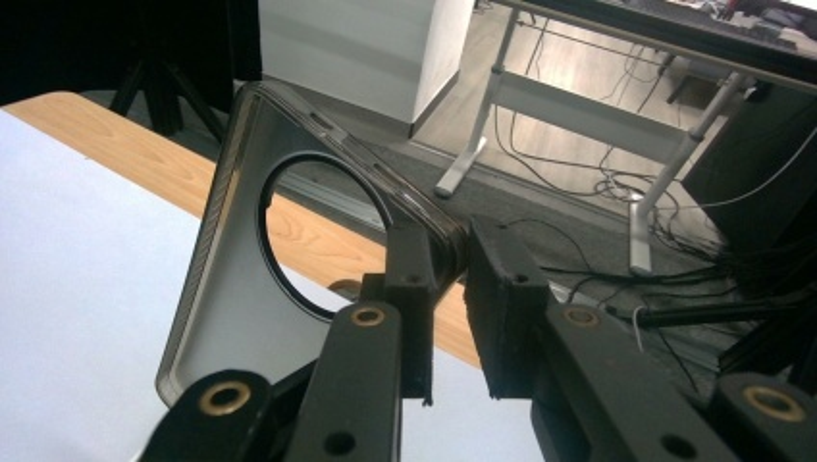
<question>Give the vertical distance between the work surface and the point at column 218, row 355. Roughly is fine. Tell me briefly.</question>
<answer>It's 0.16 metres up.</answer>
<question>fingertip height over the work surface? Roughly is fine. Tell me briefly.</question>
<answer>The drop is 0.25 metres.</answer>
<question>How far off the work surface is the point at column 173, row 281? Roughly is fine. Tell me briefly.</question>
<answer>It's 0.00 metres up.</answer>
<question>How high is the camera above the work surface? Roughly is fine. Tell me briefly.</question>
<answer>It's 0.33 metres up.</answer>
